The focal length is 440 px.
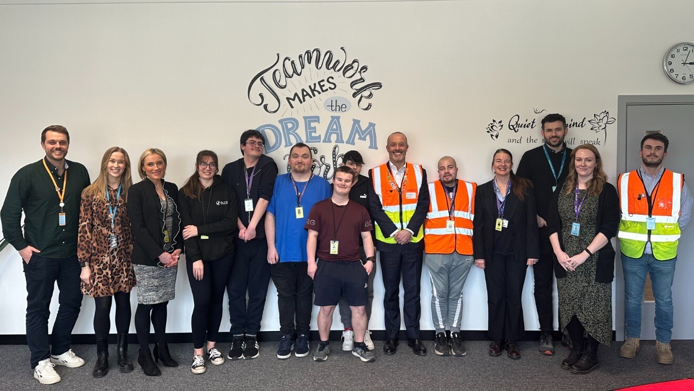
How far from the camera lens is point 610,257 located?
10.4 ft

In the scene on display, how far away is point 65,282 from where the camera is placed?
132 inches

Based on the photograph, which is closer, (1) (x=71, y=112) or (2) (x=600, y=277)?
(2) (x=600, y=277)

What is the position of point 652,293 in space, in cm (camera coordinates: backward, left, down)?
(-385, -270, 86)

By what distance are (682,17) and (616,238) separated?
2077mm

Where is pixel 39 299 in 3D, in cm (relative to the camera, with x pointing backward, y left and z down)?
(-326, 230, 77)

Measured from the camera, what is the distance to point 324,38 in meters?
3.99

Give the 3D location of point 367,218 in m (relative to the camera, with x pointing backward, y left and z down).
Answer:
(-3.47, -0.17, 0.18)

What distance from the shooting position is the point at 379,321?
4012mm

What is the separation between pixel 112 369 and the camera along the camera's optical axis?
3344mm

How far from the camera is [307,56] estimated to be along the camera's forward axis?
157 inches

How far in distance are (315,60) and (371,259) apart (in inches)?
74.7

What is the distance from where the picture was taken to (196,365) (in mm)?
3287

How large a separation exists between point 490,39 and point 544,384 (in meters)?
2.90

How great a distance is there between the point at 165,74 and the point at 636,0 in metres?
4.33

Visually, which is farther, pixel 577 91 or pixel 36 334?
pixel 577 91

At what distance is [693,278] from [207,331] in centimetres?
425

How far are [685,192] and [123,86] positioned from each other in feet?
15.7

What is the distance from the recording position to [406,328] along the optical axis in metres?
3.74

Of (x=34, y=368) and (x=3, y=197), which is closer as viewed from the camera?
(x=34, y=368)

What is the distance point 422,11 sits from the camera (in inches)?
157
